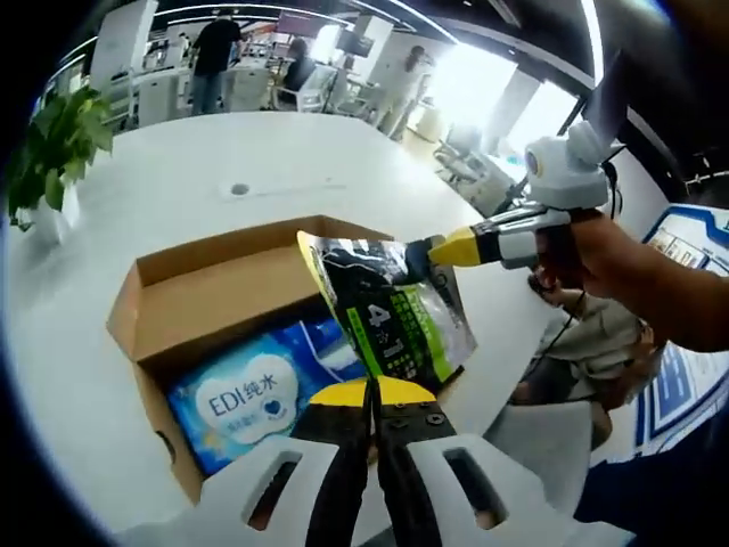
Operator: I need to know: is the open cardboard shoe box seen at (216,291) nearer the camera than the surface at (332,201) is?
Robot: yes
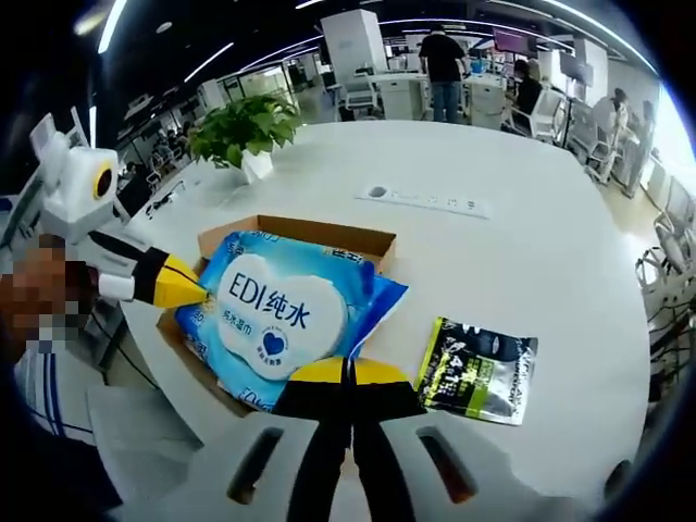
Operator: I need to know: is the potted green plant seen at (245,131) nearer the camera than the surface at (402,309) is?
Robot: no
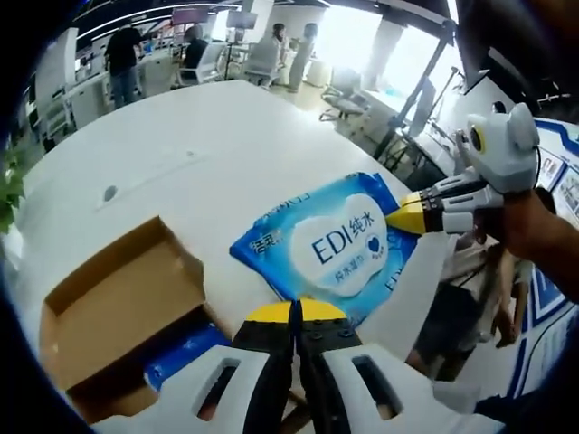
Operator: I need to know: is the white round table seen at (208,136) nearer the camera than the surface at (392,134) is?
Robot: yes
